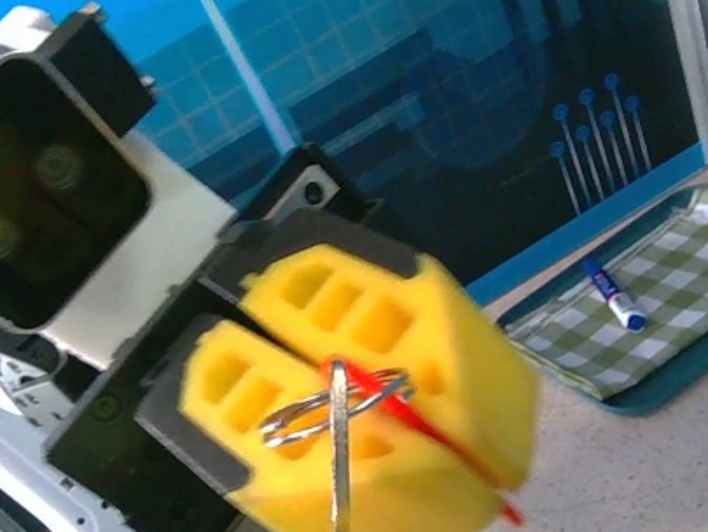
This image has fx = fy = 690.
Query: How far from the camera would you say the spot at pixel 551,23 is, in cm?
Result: Roughly 80.1cm from the viewpoint.
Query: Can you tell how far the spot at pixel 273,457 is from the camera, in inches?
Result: It's roughly 4.3in from the lens.
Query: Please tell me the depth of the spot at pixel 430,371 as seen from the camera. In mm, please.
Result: Approximately 105mm.
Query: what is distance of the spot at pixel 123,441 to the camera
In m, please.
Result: The depth is 0.148m.
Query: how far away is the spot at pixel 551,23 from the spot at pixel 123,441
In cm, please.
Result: Looks like 77.3cm.
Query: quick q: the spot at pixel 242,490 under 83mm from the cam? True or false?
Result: False
